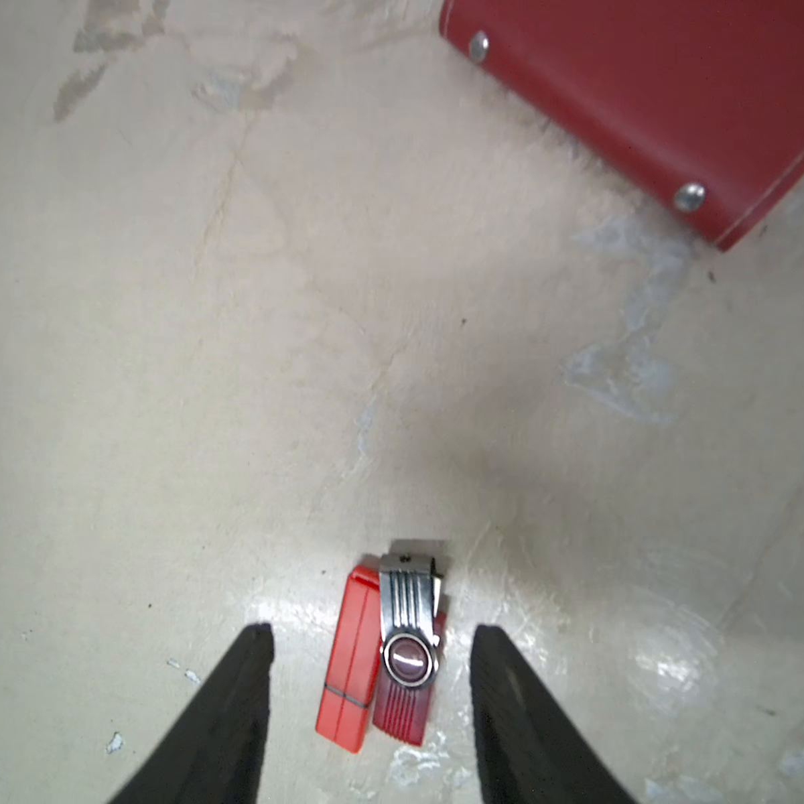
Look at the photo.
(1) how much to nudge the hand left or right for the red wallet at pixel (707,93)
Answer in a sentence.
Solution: The left-right offset of the red wallet at pixel (707,93) with respect to the end effector is 8 cm to the right.
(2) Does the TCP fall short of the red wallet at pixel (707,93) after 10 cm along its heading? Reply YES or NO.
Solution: NO
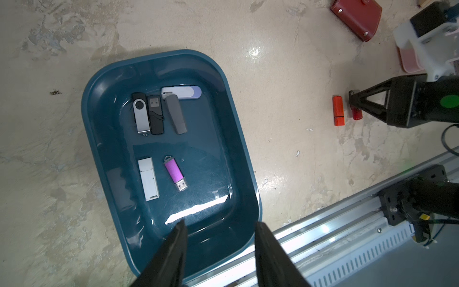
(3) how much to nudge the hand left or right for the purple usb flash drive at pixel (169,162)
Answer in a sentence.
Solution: The left-right offset of the purple usb flash drive at pixel (169,162) with respect to the end effector is 8 cm to the left.
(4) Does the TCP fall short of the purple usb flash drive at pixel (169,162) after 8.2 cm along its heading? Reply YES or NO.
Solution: YES
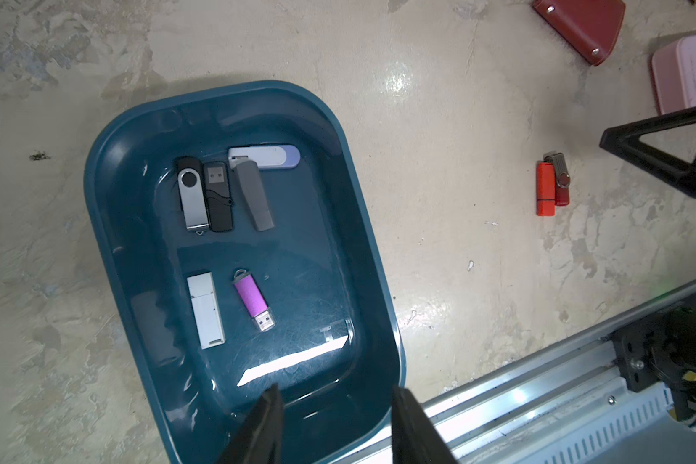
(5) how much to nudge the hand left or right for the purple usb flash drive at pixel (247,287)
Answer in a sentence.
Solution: The left-right offset of the purple usb flash drive at pixel (247,287) with respect to the end effector is 8 cm to the left.
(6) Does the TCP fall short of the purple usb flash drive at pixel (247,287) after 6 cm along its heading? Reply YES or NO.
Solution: YES
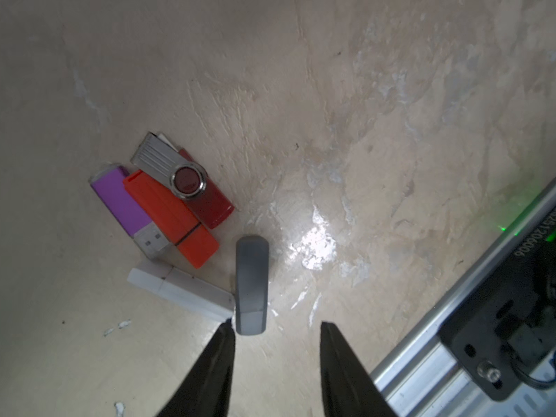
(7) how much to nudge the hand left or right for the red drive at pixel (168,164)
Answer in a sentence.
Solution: The left-right offset of the red drive at pixel (168,164) with respect to the end effector is 6 cm to the left.
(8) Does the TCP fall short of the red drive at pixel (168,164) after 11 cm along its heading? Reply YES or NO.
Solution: NO
